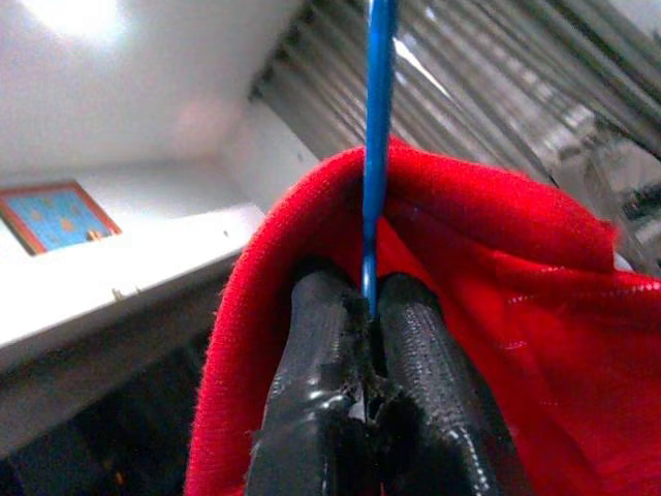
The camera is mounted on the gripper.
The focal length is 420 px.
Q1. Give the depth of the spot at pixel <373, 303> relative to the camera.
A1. The camera is 86 mm from the spot at pixel <373, 303>.

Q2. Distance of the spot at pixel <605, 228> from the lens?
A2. Maybe 95 mm.

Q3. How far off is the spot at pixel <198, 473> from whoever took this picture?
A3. Somewhere near 85 mm.

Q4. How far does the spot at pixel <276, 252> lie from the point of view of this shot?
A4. It's roughly 87 mm from the lens.

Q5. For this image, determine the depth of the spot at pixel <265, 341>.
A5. The spot at pixel <265, 341> sits about 89 mm away.

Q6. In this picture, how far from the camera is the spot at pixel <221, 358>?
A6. It's about 86 mm away.

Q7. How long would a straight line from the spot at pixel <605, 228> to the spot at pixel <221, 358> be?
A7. Somewhere around 90 mm.

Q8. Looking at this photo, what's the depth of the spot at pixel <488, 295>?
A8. Depth: 103 mm.

